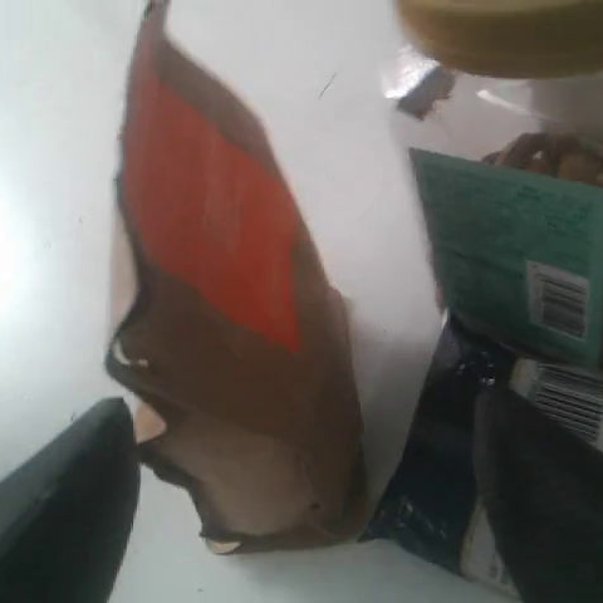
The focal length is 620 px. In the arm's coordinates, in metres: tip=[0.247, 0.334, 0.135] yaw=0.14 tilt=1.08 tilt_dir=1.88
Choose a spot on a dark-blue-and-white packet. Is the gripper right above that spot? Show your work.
Dark-blue-and-white packet: at (432, 478)
Spot straight below the gripper: below the picture
Offset right in the picture ≈ 0.019 m
Offset up in the picture ≈ 0.034 m
Picture right, in the arm's axes = (cos(yaw), sin(yaw)) = (cos(0.14), sin(0.14)) = (0.990, 0.140)
Picture up, in the arm's axes = (-sin(yaw), cos(yaw)) = (-0.140, 0.990)
Move = offset right × picture right + offset up × picture up = 0.019 × (0.990, 0.140) + 0.034 × (-0.140, 0.990) = (0.014, 0.036) m
Target = tip + move = (0.247, 0.334) + (0.014, 0.036) = (0.261, 0.370) m
Length of the move = √(0.014² + 0.036²) = 0.039 m
Lined up (within 0.02 m)? 0.039 ≥ 0.02, so no
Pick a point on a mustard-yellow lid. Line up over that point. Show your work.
Mustard-yellow lid: at (545, 32)
Spot straight below the gripper: below the picture
Offset right in the picture ≈ 0.065 m
Offset up in the picture ≈ 0.083 m
Picture right, in the arm's axes = (cos(yaw), sin(yaw)) = (cos(0.14), sin(0.14)) = (0.990, 0.140)
Picture up, in the arm's axes = (-sin(yaw), cos(yaw)) = (-0.140, 0.990)
Move = offset right × picture right + offset up × picture up = 0.065 × (0.990, 0.140) + 0.083 × (-0.140, 0.990) = (0.053, 0.091) m
Target = tip + move = (0.247, 0.334) + (0.053, 0.091) = (0.300, 0.425) m
Length of the move = √(0.053² + 0.091²) = 0.105 m
Already lined up (within 0.02 m)? 0.105 ≥ 0.02, so no
